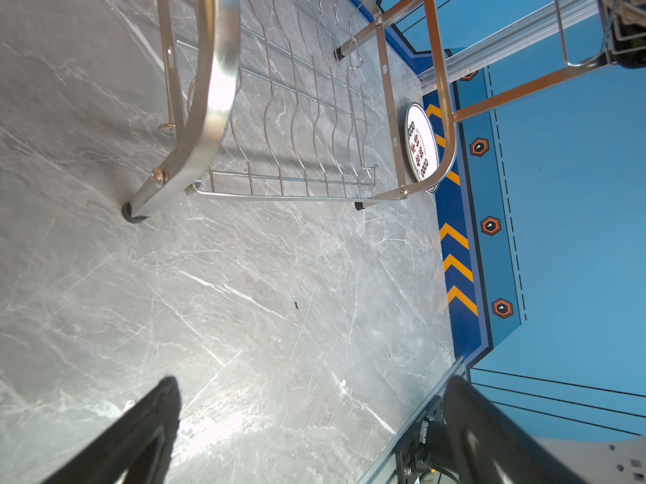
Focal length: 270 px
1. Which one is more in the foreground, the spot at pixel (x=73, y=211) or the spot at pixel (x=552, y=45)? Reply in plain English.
Depth-wise, of the spot at pixel (x=73, y=211) and the spot at pixel (x=552, y=45), the nearer is the spot at pixel (x=73, y=211).
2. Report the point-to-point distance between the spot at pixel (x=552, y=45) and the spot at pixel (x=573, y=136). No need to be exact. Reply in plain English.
Measured in 3D, the distance from the spot at pixel (x=552, y=45) to the spot at pixel (x=573, y=136) is 20 cm.
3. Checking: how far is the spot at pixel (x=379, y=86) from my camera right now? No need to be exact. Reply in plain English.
The z-distance from the camera to the spot at pixel (x=379, y=86) is 54 cm.
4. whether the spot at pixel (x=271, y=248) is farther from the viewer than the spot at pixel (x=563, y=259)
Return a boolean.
false
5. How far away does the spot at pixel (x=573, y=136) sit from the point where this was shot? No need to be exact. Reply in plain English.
The range from the camera to the spot at pixel (x=573, y=136) is 62 cm.
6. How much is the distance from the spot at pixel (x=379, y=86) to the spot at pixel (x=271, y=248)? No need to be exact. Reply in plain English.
A string stretched from the spot at pixel (x=379, y=86) to the spot at pixel (x=271, y=248) would measure 42 cm.
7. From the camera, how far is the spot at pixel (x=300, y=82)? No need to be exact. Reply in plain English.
The spot at pixel (x=300, y=82) lies at roughly 36 cm from the camera.
